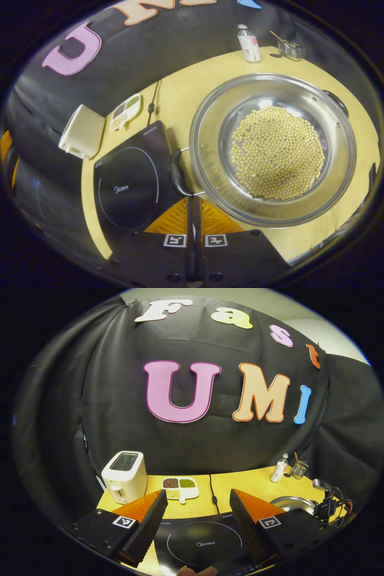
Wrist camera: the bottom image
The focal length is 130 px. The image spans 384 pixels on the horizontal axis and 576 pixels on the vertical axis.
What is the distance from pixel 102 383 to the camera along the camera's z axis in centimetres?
43.4

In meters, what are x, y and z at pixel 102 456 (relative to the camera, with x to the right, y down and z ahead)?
(-0.471, 0.142, 0.543)

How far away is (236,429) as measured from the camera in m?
0.561

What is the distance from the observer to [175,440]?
0.562m

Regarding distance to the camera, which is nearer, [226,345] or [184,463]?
[226,345]

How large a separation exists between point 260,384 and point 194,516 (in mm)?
667

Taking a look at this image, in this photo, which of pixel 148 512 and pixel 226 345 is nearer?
pixel 148 512

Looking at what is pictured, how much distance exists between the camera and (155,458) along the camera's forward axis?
0.589 metres

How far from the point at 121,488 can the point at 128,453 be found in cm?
19.7

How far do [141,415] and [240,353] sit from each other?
0.532 metres

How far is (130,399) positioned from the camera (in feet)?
1.576

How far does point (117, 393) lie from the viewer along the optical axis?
464 mm

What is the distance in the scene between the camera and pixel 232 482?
1.844 ft

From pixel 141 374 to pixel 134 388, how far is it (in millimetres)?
75

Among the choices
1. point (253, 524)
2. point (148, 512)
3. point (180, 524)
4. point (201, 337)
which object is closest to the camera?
point (253, 524)

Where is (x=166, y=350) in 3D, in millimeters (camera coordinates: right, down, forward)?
(-114, -382, 418)

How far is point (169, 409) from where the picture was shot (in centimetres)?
51.0

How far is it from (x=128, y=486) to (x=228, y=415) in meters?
0.500

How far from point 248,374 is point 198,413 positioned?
29.8cm

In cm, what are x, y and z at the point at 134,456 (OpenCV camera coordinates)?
(-23.8, 11.1, 47.7)

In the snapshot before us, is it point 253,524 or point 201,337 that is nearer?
point 253,524

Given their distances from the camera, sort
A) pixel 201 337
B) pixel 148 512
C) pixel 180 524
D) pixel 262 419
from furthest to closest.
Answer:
pixel 262 419, pixel 201 337, pixel 180 524, pixel 148 512

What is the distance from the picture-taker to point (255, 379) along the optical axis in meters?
0.471
